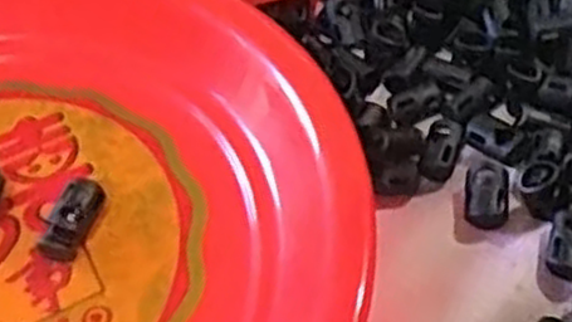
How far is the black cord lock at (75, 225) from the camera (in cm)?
30.0
